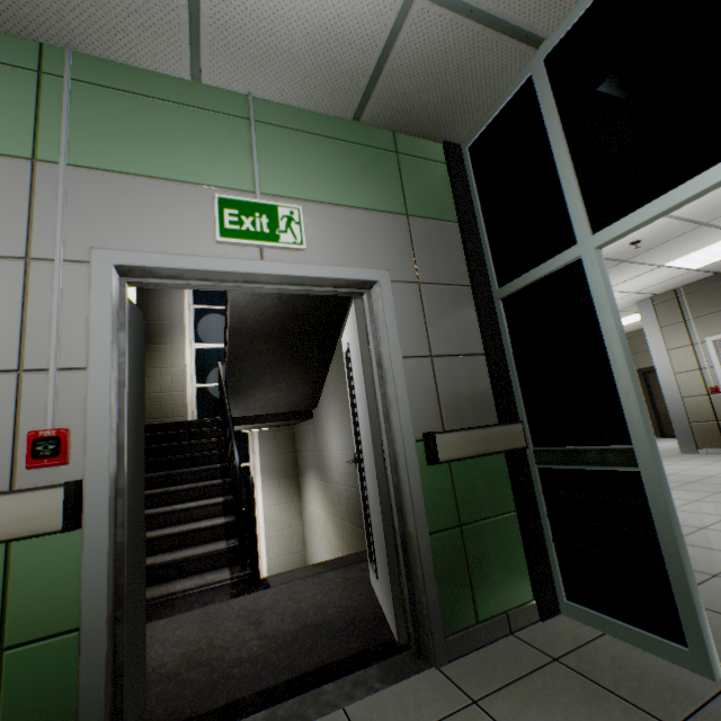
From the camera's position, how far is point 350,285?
2.24 meters

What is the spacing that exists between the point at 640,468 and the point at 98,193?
115 inches

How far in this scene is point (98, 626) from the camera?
1.36m

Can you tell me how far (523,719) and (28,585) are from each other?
197 centimetres

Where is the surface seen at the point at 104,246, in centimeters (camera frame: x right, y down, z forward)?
(-121, -54, 170)

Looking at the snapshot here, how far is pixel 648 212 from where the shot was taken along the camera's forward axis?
65.6 inches

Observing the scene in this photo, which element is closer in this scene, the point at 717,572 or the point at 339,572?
the point at 717,572

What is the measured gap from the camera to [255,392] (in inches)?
218

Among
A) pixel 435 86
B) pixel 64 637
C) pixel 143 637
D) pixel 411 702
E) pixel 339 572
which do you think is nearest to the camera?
pixel 64 637

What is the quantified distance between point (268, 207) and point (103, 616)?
2.01m

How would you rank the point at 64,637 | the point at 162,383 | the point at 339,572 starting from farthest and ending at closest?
the point at 162,383 → the point at 339,572 → the point at 64,637

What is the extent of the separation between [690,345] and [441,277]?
7570mm

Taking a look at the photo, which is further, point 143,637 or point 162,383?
point 162,383

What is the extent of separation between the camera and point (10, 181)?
1612 mm

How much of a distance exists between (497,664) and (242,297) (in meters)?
3.89

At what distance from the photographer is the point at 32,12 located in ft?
5.52

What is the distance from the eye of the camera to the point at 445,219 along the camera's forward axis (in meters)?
2.61

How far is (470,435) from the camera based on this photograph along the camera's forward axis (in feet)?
7.16

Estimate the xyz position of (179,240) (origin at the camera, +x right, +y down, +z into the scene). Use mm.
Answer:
(-923, -612, 1840)

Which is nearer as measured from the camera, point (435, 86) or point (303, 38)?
point (303, 38)

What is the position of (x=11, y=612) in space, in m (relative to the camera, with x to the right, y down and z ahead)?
(-1.25, 0.91, 1.30)

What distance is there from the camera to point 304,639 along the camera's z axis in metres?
2.23

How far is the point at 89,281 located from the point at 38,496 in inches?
35.7
